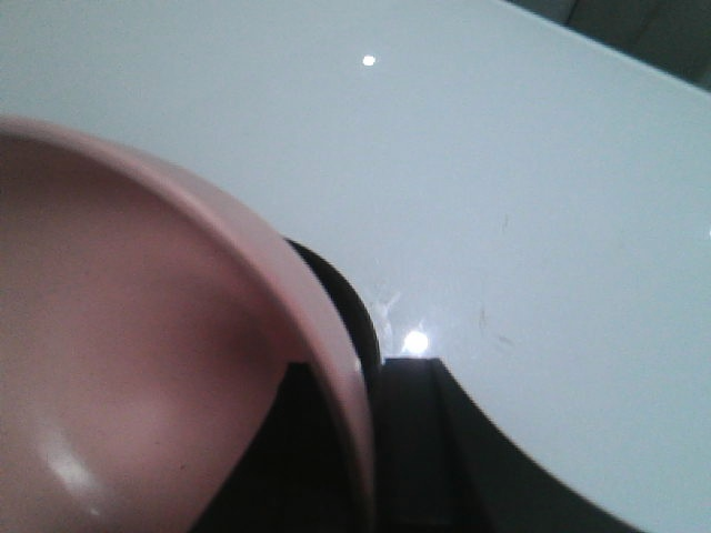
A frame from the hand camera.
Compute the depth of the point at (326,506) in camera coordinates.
Approximately 7.9 centimeters.
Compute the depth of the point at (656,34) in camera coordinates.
Approximately 73.8 centimeters.
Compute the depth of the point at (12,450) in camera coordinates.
Approximately 15.2 centimeters.
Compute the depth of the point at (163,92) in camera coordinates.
Approximately 49.0 centimeters.
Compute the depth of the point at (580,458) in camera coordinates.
Approximately 31.8 centimeters.
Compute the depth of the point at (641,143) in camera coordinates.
Approximately 49.3 centimeters.
